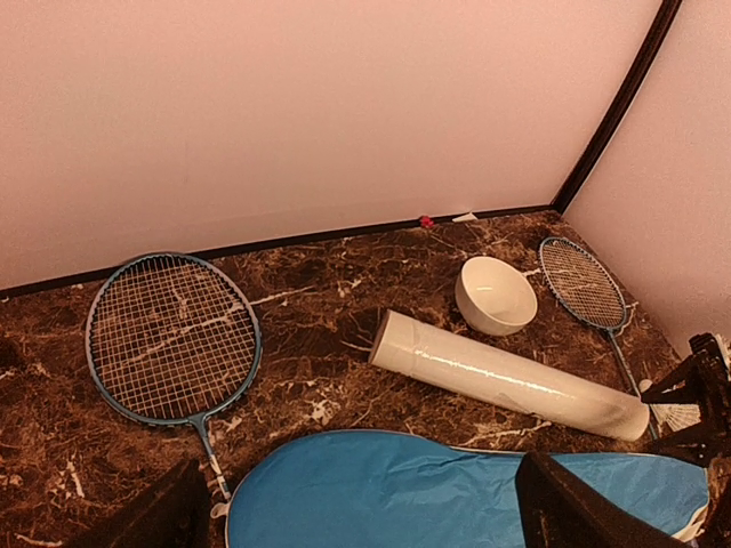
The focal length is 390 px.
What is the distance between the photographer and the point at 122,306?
0.416 metres

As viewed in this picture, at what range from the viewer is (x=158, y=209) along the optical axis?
0.446m

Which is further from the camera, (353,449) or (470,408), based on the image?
(470,408)

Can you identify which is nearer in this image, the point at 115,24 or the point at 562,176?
the point at 115,24

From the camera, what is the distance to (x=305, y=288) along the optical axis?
50.4 cm

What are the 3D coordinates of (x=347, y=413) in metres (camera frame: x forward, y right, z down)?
(0.401, -0.008, 0.147)

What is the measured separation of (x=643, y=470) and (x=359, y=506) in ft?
1.189

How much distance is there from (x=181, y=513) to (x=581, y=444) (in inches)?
20.47

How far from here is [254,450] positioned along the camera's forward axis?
1.146 feet

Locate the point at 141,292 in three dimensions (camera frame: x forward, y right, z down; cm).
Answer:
(43.1, -26.3, 2.1)

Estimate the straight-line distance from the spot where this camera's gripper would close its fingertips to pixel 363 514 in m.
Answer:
0.276

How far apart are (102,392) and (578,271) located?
2.629 feet

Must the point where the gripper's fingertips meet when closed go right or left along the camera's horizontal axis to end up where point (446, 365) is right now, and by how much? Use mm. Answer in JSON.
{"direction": "right", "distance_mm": 95}

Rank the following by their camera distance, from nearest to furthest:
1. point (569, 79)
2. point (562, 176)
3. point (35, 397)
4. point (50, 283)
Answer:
point (35, 397), point (50, 283), point (569, 79), point (562, 176)

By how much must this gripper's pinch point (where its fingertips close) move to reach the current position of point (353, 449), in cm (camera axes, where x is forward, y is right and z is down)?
(26.7, -0.5, 11.6)

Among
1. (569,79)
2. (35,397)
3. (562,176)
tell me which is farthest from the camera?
(562,176)

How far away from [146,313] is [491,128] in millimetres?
591

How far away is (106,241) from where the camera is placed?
43.6cm

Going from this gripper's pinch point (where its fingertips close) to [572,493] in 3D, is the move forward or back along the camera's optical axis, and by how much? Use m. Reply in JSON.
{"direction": "back", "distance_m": 0.026}

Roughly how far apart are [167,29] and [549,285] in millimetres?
672

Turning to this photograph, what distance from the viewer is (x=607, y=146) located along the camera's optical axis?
753 millimetres

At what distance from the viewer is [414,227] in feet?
2.202

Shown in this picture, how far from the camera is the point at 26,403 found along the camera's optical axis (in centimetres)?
29.9

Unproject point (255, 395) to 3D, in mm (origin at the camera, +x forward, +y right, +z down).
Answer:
(389, -105, 125)

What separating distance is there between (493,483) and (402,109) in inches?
18.76

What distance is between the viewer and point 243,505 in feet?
0.944

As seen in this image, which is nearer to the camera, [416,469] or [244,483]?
[244,483]
